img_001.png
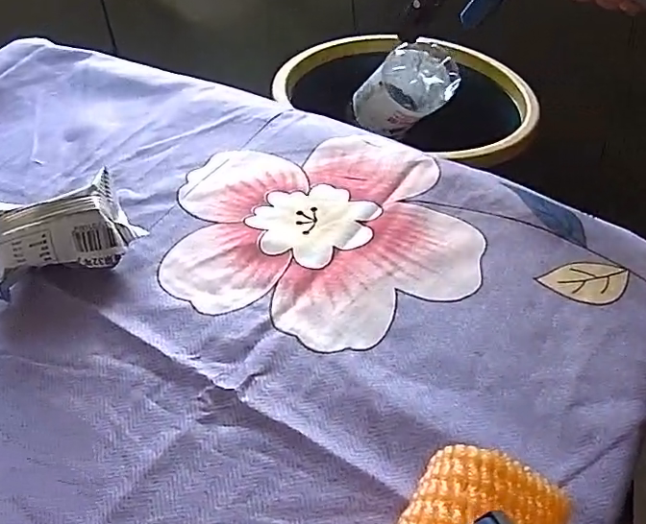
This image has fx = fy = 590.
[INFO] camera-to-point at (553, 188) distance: 96.1 cm
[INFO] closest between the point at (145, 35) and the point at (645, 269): The point at (645, 269)
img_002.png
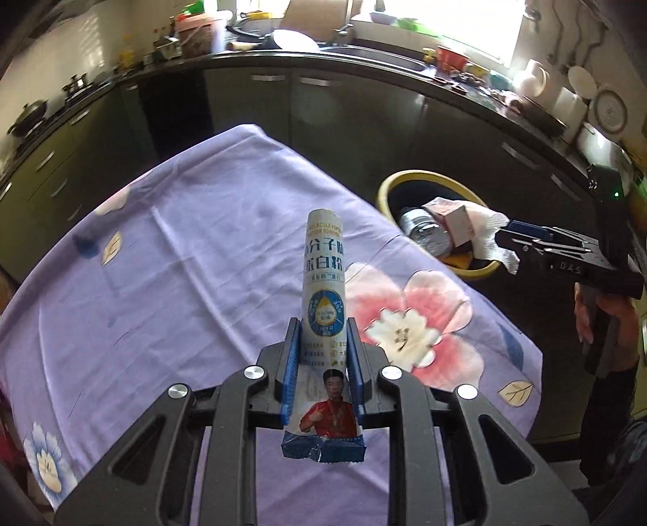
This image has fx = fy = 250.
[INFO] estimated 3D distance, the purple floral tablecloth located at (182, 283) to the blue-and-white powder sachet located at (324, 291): 17.6 cm
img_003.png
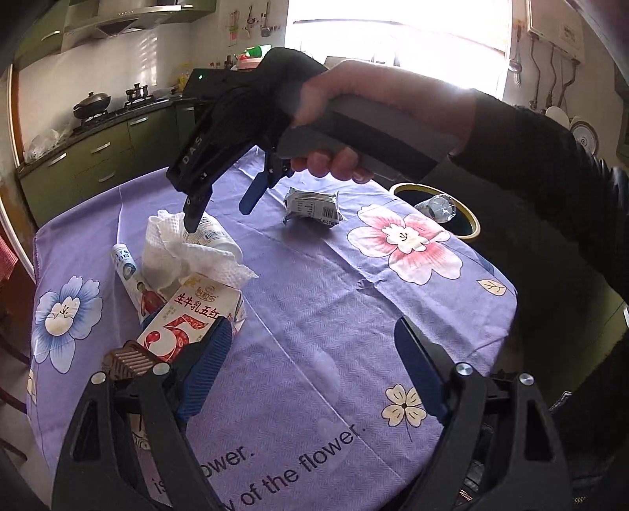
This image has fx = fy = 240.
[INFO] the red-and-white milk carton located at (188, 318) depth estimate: 15.9 cm
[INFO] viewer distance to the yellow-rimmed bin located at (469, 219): 49.6 cm
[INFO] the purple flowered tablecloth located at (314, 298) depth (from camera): 22.9 cm
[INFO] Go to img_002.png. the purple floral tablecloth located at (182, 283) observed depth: 21.5 cm
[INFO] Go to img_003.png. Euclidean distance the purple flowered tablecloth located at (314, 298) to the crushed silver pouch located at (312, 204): 12.1 cm
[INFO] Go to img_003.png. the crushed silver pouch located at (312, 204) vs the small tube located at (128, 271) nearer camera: The small tube
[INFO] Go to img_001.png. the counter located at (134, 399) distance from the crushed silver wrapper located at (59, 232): 9.2 cm
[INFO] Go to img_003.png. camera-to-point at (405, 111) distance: 11.7 cm
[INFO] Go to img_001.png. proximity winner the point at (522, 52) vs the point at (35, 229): The point at (35, 229)
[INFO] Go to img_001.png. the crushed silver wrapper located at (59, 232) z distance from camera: 26.2 cm
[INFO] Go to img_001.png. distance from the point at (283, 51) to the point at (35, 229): 71.3 cm
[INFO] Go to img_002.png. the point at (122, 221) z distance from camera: 24.9 cm
